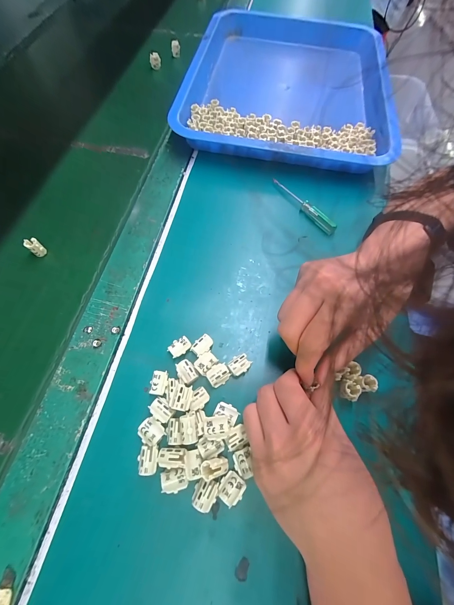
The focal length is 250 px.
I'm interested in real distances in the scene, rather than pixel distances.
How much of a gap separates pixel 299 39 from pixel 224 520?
2.601 feet

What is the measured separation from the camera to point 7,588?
185 mm

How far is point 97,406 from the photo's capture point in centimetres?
24.3

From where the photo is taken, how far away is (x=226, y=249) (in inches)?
12.98

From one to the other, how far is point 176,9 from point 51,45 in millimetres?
317

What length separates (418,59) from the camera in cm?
122.5

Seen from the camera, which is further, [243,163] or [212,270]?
[243,163]

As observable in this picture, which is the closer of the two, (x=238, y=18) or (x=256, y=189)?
(x=256, y=189)

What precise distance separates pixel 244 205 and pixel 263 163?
3.34 inches

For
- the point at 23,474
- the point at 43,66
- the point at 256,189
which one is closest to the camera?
the point at 23,474

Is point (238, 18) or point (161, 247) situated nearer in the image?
point (161, 247)

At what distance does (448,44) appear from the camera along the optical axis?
124.2 centimetres

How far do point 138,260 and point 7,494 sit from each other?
0.246 m

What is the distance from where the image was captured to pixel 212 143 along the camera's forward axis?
0.356m

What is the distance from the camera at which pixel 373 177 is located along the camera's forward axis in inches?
14.95

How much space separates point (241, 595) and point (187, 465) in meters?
0.097

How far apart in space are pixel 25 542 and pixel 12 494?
0.038 meters

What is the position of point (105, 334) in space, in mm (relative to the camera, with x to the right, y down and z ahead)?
(-130, 35, 271)

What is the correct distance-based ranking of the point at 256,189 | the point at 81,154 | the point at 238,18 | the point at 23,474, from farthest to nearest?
the point at 238,18 > the point at 81,154 > the point at 256,189 > the point at 23,474

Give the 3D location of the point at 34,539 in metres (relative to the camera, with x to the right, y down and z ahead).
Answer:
(-0.150, 0.185, 0.198)

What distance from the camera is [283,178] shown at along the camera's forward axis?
0.372m

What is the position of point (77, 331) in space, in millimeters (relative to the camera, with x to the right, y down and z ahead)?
(-160, 31, 272)

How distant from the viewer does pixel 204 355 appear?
0.840 feet
